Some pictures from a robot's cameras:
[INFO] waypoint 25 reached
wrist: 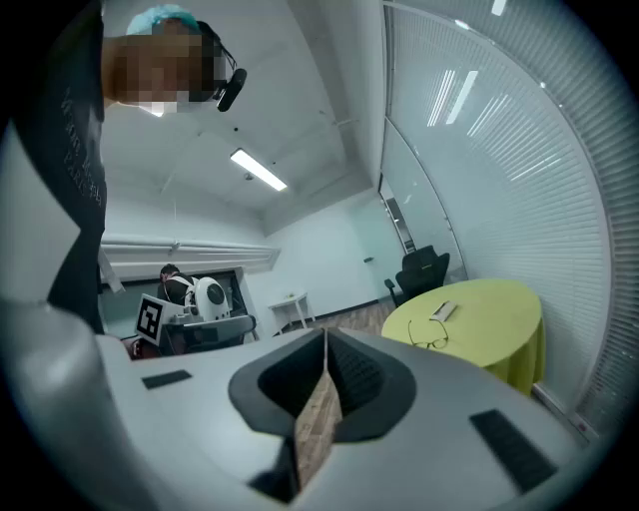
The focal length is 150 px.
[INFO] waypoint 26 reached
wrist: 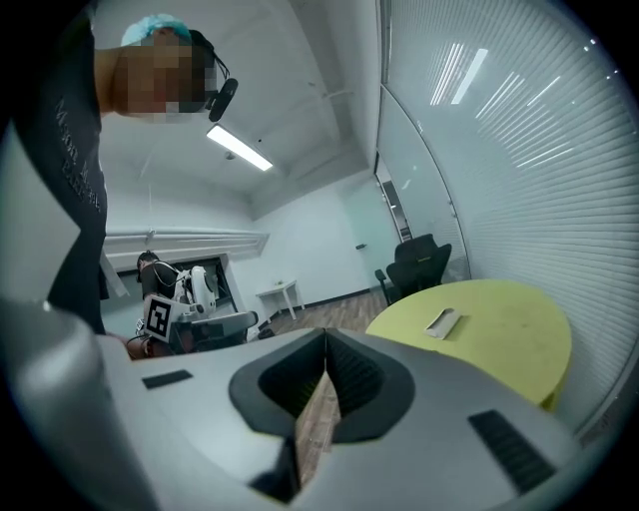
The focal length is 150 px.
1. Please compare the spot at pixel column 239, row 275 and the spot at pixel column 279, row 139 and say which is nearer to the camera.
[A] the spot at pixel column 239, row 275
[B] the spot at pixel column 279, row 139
B
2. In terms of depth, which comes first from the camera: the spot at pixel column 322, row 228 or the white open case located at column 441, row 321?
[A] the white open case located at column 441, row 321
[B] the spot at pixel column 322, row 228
A
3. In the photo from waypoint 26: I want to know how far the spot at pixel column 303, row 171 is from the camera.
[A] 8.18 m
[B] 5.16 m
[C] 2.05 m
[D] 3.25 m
D
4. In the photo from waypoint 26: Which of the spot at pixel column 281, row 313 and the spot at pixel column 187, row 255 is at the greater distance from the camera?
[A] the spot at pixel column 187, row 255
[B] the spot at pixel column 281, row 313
B
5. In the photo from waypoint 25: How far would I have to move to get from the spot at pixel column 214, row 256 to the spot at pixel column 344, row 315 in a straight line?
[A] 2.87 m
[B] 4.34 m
A
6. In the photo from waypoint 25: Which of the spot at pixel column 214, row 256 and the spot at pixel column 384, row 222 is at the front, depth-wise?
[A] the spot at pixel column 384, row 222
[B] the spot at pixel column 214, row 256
B
